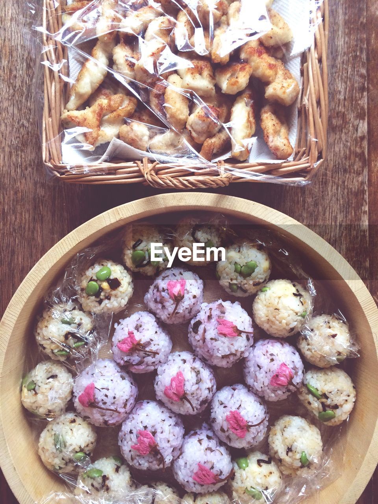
Q: How much distance separates the camera from the salted sakura flower @ <176, 388>?
A: 463 mm
Q: which is nearer, the spot at <362, 135> or the rice ball @ <151, 436>
A: The rice ball @ <151, 436>
Q: How much distance separates the camera from the purple rice ball @ <104, 393>?
A: 467 mm
Q: From where this photo was taken, how far away is the fried chicken piece @ <91, 75>?
A: 467 mm
Q: For this image, determine the depth of the spot at <274, 358>.
A: 475 mm
Q: What depth does the camera see the spot at <271, 68> at?
A: 461 mm
